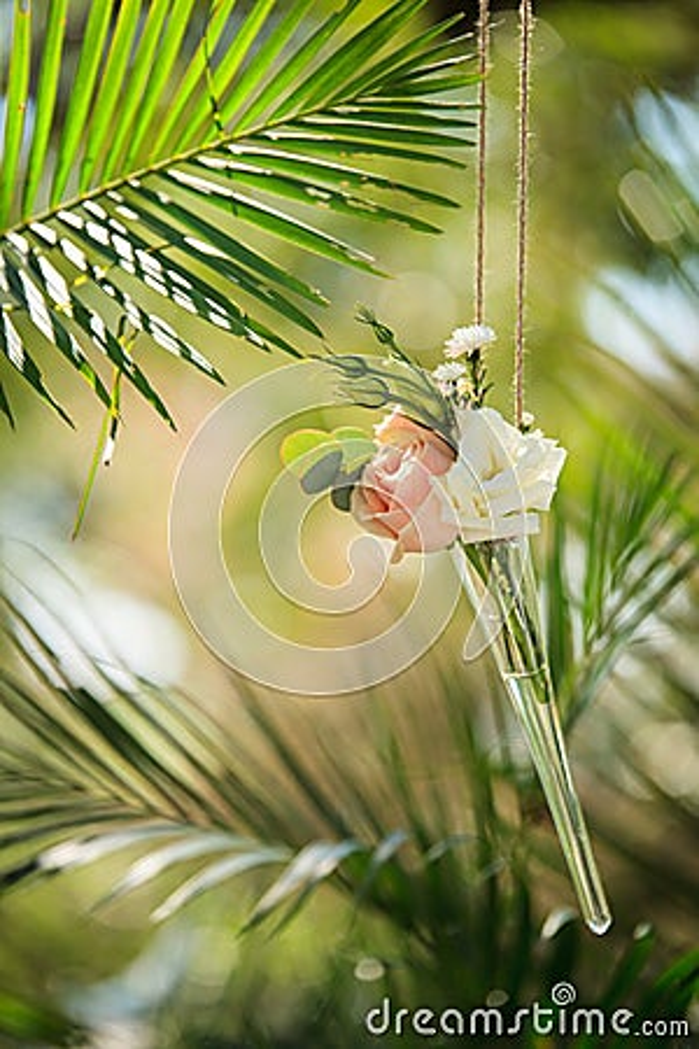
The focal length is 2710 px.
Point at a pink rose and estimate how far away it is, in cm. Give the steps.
Location: (406, 488)
Endpoints: (399, 413), (413, 551)
Size in pixels = sqrt((413 - 399)^2 + (551 - 413)^2) = 139 px
Physical size ≈ 5.4 cm
Depth = focal length * physical size / size in pixels = 2710 * 5.4 / 139 = 105.3 cm
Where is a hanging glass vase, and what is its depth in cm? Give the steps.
Location: (530, 695)
Endpoints: (483, 541), (599, 933)
Size in pixels = sqrt((599 - 483)^2 + (933 - 541)^2) = 409 px
Physical size ≈ 16.4 cm
Depth = focal length * physical size / size in pixels = 2710 * 16.4 / 409 = 108.7 cm
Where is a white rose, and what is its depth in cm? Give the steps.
Location: (502, 476)
Endpoints: (492, 409), (502, 537)
Size in pixels = sqrt((502 - 492)^2 + (537 - 409)^2) = 128 px
Physical size ≈ 5.0 cm
Depth = focal length * physical size / size in pixels = 2710 * 5.0 / 128 = 105.9 cm
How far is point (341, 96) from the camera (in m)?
1.204
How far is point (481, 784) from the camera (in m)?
1.539
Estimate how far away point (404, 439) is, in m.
1.077
